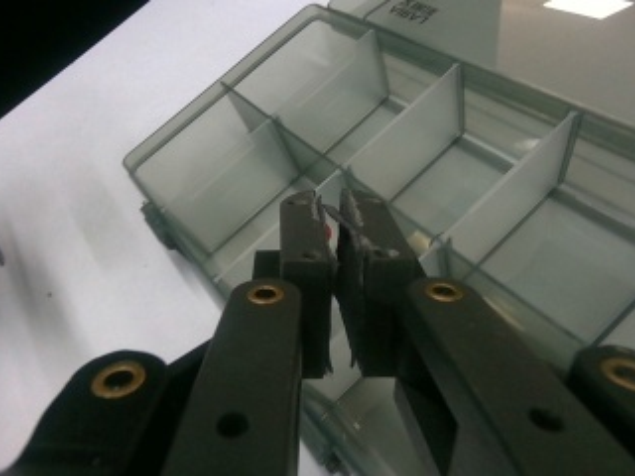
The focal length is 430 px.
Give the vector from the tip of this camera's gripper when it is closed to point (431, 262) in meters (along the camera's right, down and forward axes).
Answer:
(0.033, 0.002, 0.027)

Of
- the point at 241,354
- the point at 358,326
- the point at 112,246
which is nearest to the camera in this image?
the point at 241,354

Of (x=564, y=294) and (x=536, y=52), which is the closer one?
(x=564, y=294)

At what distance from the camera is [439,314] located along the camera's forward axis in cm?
7.0

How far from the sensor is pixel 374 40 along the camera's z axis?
0.201 meters

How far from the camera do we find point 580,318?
0.500 feet

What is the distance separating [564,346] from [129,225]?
8.73 inches

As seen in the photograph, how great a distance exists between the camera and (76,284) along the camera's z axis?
23.6 cm

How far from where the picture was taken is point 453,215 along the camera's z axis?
0.609ft

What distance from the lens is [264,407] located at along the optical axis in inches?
2.04

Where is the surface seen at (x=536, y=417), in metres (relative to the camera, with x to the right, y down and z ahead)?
(0.026, 0.022, 0.053)

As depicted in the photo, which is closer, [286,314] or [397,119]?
[286,314]

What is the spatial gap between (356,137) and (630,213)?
0.398 feet

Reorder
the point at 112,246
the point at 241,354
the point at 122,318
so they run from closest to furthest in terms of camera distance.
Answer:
the point at 241,354 < the point at 122,318 < the point at 112,246

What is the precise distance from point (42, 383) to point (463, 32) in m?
0.288

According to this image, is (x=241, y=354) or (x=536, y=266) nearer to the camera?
(x=241, y=354)

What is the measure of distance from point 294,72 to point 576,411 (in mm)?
220

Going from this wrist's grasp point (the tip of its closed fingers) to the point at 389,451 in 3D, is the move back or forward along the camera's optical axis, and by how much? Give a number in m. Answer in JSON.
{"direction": "forward", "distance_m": 0.037}

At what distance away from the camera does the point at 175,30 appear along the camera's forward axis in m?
0.340

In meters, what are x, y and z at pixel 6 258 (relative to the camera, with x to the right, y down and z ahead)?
(-0.200, 0.014, 0.267)

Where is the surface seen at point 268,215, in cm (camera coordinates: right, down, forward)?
(-2.5, -1.1, 21.7)

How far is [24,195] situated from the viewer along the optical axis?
295 mm

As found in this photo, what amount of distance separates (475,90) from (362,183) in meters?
0.064

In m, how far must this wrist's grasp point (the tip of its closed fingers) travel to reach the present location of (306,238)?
0.025

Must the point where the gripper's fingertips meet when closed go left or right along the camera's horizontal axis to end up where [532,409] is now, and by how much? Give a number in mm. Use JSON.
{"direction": "right", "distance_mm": 22}

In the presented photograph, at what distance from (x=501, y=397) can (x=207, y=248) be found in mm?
173

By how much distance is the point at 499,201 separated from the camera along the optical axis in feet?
0.481
